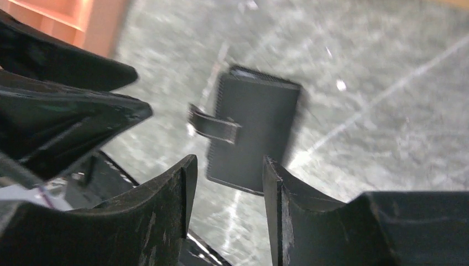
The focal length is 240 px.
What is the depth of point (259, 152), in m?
0.22
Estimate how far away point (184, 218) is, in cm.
12.1
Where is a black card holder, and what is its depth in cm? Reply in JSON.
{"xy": [248, 128], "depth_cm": 21.7}
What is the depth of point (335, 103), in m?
0.20
